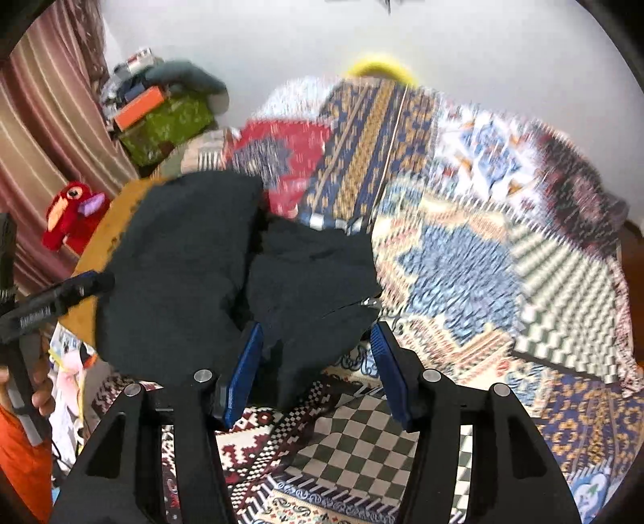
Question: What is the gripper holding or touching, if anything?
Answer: Nothing clearly gripped; its open jaws are by the dark garment

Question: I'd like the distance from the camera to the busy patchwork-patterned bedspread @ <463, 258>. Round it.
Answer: ~20 centimeters

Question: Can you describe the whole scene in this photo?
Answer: A bed seen from above is covered with a colourful patchwork-patterned spread, and a dark garment lies on it over something mustard-coloured. Two black gripper arms with blue pads reach in from the bottom, and part of a hand and an orange sleeve show at the left. A striped curtain, a red plush toy and a small pile of items are in the upper left, against a pale wall.

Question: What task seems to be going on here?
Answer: Handling or folding clothes on a bed

